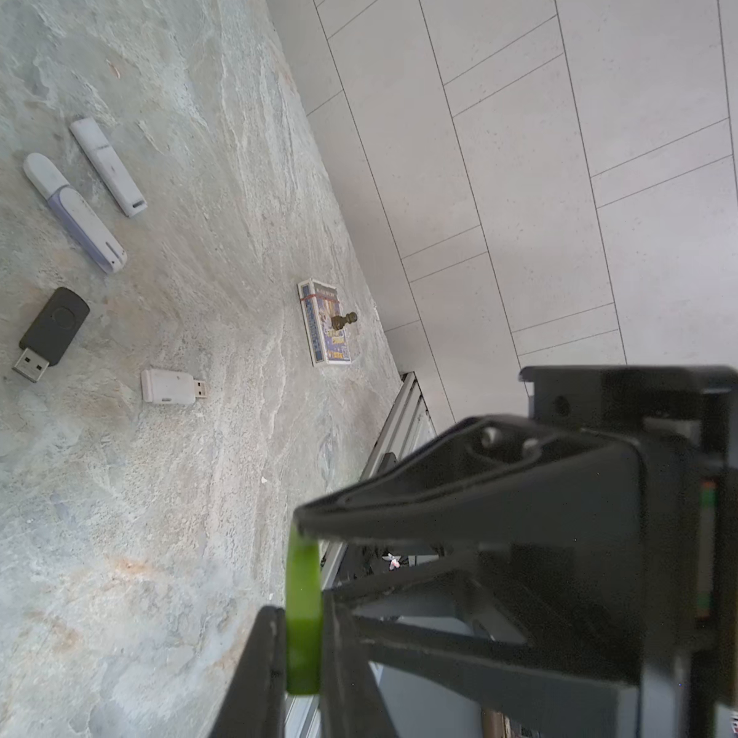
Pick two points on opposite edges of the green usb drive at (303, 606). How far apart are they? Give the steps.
Actual span ≈ 3.6 cm
Edge pixels: (303, 535), (303, 696)
Apparent span = 696 - 535 = 161 px
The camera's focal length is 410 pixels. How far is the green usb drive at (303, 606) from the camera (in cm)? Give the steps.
Distance = focal length · actual span / apparent span = 410 · 3.6 / 161 = 9.2 cm
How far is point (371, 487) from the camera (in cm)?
13.6
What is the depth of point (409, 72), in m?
0.54
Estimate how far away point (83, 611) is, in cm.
20.0
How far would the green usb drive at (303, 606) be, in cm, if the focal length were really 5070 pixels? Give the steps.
Distance = focal length · actual span / apparent span = 5070 · 3.6 / 161 = 113.4 cm
